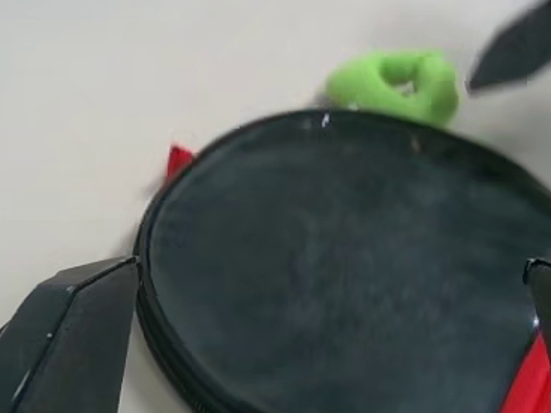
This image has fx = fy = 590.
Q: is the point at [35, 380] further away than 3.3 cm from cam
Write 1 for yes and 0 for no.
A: 1
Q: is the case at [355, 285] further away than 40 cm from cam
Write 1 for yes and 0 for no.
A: 0
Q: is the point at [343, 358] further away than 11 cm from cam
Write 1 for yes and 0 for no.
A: 1
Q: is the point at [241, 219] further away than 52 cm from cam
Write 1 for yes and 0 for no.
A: 0
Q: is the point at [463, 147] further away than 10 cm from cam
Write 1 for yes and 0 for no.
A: 1
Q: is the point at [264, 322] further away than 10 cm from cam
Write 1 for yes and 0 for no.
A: 1
